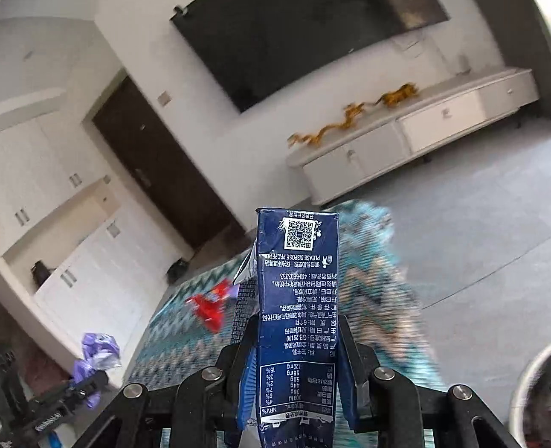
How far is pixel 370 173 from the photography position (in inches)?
55.05

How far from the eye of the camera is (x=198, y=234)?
9.265 feet

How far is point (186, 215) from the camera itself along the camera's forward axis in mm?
2728

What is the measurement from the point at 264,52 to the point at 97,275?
81.46 inches

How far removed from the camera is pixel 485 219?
2.620 ft

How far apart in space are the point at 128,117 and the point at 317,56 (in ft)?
6.476

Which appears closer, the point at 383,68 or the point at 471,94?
the point at 471,94

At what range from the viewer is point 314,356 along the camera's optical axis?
9.4cm

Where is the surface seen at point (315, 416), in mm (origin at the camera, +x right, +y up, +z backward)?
(15, -78, -85)

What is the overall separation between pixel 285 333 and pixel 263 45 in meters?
1.668

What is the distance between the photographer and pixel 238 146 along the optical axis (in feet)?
5.581

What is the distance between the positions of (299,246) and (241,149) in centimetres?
170.0

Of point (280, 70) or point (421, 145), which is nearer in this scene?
point (421, 145)

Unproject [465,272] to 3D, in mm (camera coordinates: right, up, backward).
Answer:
(627, -141, -695)

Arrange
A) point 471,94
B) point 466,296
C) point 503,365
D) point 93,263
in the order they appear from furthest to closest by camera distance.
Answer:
point 93,263 > point 471,94 > point 466,296 > point 503,365

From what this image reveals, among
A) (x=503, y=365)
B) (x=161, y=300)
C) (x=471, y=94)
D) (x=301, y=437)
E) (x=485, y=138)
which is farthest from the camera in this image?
(x=161, y=300)

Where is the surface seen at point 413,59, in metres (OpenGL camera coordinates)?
(0.843, 1.101, -1.280)

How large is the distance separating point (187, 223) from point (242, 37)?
200.0 cm

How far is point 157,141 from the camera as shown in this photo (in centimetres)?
236.5

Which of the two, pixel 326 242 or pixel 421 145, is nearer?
pixel 326 242

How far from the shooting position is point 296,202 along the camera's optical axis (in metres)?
1.843

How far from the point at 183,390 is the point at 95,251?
7.926 ft

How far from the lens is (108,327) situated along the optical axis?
167.8cm
